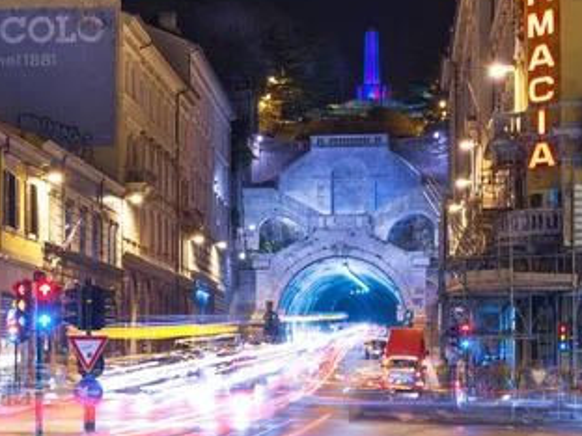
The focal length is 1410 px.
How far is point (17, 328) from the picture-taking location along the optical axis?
28.1 metres

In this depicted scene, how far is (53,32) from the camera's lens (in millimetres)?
62431

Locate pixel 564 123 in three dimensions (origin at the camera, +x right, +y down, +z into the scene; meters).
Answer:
(9.46, -3.26, 49.08)

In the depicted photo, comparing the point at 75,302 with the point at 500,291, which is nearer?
the point at 75,302

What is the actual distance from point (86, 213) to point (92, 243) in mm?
1560

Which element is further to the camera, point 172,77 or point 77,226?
point 172,77

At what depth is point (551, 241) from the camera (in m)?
49.2

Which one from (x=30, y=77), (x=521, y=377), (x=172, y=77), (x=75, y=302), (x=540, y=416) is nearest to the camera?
(x=75, y=302)

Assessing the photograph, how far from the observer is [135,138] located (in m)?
66.9

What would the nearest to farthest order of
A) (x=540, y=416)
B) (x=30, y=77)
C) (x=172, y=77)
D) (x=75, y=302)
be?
(x=75, y=302) < (x=540, y=416) < (x=30, y=77) < (x=172, y=77)

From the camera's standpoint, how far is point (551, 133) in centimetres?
4904

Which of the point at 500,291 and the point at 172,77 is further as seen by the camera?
the point at 172,77

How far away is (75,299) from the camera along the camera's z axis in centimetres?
2989

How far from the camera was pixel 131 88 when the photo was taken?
65.6 m

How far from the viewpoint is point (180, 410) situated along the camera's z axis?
4445 centimetres

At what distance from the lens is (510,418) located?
42638mm

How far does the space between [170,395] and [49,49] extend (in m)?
18.1

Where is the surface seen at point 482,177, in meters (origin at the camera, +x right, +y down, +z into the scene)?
(8.56, -1.80, 63.37)

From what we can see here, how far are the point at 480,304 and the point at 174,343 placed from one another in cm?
2269

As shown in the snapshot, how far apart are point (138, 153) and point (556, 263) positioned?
25607mm

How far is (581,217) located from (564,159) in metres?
3.25

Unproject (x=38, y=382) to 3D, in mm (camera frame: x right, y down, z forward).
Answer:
(-5002, 3268, 27729)

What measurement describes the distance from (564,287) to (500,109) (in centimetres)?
1563
